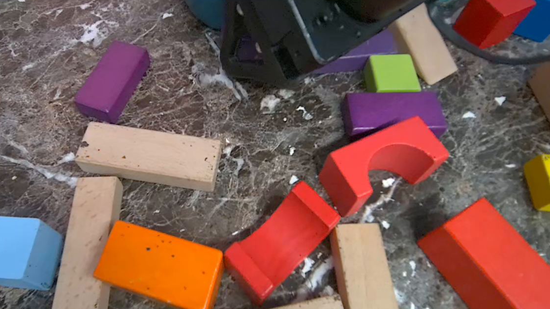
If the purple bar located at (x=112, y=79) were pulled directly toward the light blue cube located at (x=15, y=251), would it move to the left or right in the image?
Left.
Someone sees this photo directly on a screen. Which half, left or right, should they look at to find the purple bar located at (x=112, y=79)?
Left.
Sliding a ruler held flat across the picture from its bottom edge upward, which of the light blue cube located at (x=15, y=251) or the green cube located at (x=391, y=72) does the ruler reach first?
The light blue cube.
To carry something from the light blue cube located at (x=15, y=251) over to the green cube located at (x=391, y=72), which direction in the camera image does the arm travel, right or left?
Right.
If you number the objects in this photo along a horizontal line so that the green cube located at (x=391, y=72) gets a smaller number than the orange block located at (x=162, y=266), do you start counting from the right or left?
Right.
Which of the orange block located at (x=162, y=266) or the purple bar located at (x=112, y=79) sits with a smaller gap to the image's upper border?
The purple bar.
